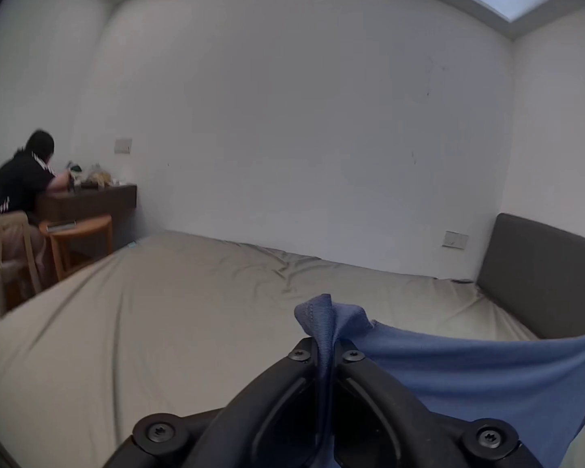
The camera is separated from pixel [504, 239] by 0.911 m.
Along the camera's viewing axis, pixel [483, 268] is 1.062 m out.
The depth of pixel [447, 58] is 0.873 m.
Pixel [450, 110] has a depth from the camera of 0.956 m.
